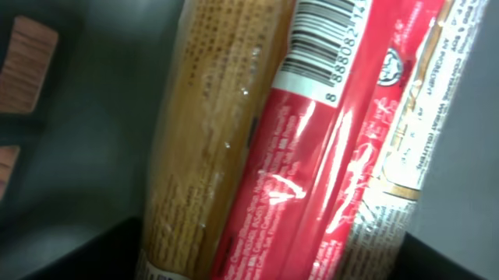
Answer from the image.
what is distance of the red packet at (341, 28) to the camera
A) 55 mm
B) 33 mm
-> A)
Should the end effector go left or right so it's aligned with the red packet at (341, 28)?
A) right
B) left
-> A)
